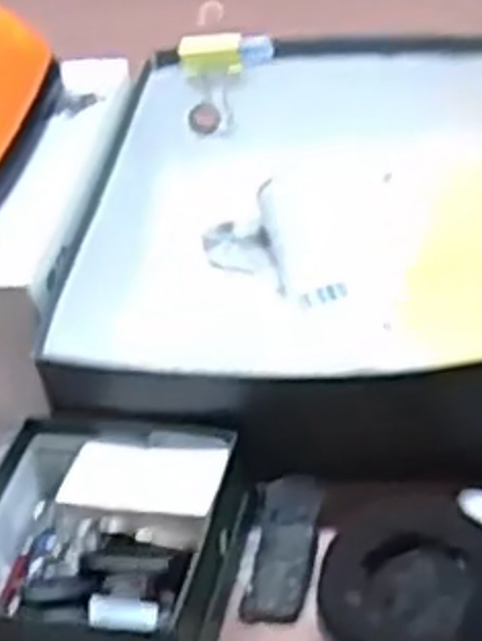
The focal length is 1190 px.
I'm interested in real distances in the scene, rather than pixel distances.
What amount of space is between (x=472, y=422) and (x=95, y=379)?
201 millimetres

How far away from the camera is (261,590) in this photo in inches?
22.98

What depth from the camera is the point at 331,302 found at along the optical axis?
71.7 cm

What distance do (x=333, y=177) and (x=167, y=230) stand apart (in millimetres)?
120

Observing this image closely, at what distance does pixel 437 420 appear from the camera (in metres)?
0.631

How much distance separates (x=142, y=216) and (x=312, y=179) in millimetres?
119

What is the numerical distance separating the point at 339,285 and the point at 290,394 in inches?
5.11

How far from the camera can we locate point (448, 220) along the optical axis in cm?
76.2

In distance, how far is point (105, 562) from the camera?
0.560 metres

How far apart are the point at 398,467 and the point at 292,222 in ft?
0.708

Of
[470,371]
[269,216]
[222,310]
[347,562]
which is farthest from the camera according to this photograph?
[269,216]

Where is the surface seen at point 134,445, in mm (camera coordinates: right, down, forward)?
(-55, 65, 616)

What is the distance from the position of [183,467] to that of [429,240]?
9.67 inches

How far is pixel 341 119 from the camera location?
0.834 m

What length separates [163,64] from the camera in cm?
81.9

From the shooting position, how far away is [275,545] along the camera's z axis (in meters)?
0.603

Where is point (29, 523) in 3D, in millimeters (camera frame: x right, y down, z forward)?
(-109, 106, 623)

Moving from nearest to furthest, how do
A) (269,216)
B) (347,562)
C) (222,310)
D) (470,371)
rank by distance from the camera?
1. (347,562)
2. (470,371)
3. (222,310)
4. (269,216)

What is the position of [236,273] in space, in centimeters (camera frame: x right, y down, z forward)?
(-0.2, -3.0, 75.9)

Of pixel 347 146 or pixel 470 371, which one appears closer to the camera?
pixel 470 371

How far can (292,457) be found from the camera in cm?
62.3

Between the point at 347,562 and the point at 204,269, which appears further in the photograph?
the point at 204,269

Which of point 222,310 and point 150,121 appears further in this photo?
point 150,121
